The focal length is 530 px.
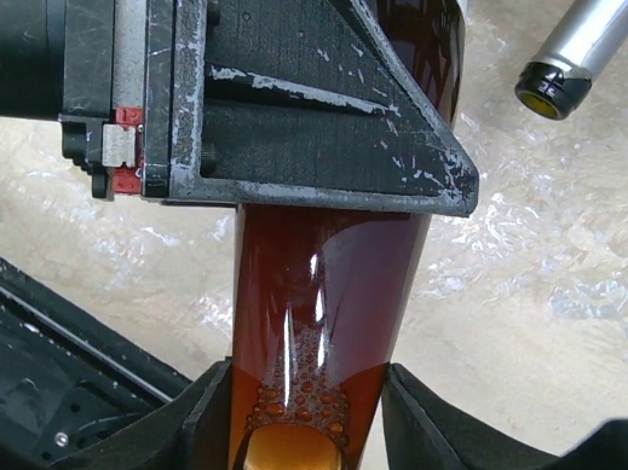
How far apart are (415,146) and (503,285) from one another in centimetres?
22.1

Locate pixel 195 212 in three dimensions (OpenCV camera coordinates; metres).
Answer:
(-0.075, -0.014, 0.332)

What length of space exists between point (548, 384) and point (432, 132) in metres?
0.257

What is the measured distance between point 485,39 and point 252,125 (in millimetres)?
245

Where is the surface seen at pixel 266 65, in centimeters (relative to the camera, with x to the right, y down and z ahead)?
(-1.0, -3.6, 11.2)

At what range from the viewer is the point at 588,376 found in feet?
1.050

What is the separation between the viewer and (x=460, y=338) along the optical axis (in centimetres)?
32.5

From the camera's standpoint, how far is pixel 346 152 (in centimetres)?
11.9

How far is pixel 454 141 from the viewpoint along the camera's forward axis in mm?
131

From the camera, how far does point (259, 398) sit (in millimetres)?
123

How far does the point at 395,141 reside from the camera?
0.123 m

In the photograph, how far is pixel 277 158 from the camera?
0.369 feet

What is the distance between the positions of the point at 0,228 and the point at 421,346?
0.284 meters

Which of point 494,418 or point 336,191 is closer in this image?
point 336,191

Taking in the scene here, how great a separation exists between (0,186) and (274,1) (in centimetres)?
30.1

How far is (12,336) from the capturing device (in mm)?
347

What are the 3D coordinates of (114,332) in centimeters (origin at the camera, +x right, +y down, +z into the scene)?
(-13.1, 6.4, 34.4)

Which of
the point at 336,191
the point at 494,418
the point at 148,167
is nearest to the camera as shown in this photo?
the point at 148,167

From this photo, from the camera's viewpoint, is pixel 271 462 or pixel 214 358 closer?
pixel 271 462

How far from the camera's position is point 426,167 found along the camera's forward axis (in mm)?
127

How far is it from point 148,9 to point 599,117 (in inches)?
11.45

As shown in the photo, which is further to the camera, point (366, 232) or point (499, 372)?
point (499, 372)

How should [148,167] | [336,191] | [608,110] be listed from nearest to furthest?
[148,167]
[336,191]
[608,110]
